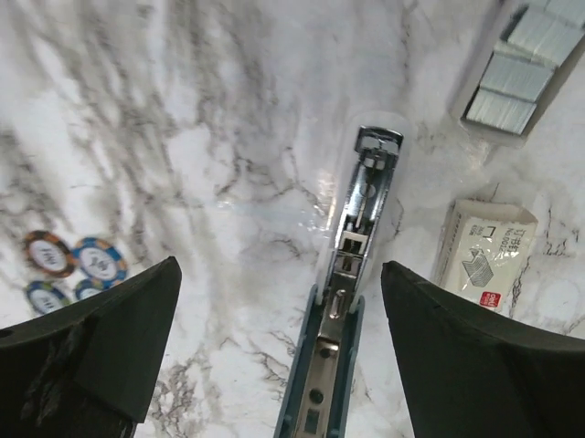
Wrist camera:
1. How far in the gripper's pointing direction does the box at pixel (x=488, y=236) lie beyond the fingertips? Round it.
2 cm.
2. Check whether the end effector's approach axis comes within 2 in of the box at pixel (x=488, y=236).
No.
